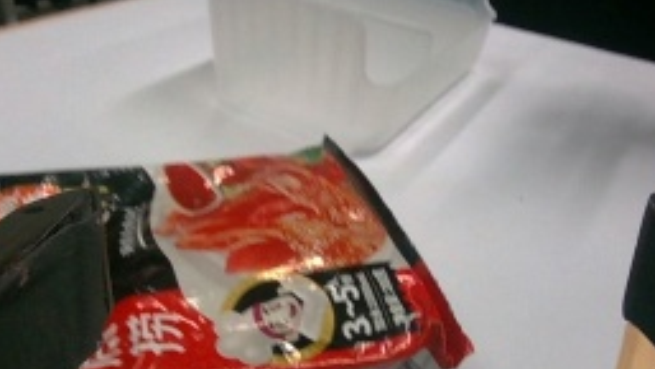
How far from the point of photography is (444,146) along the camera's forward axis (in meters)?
0.375

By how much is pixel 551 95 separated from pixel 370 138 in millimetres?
208

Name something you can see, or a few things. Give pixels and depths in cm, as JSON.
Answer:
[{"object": "bin", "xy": [350, 13], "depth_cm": 29.4}, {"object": "packet", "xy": [210, 281], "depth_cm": 20.0}]

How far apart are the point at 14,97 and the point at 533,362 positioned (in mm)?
358

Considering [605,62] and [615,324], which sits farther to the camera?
[605,62]

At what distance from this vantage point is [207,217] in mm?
232

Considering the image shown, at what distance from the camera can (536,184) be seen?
1.135 feet

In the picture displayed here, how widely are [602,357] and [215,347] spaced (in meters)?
0.166

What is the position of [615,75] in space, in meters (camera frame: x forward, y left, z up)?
(0.519, -0.267, 0.102)

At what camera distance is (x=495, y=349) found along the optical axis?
0.234 m

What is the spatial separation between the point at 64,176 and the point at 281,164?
0.337 feet

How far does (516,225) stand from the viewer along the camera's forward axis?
309mm

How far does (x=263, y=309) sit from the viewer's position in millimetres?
192

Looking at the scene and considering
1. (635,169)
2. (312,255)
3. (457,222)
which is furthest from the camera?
(635,169)

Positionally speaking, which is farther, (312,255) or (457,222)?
(457,222)

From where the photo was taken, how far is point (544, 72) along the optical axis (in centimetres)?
50.9

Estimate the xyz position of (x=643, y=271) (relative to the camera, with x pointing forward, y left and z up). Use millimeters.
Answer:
(88, -50, -14)

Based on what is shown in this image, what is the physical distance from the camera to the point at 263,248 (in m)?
0.214
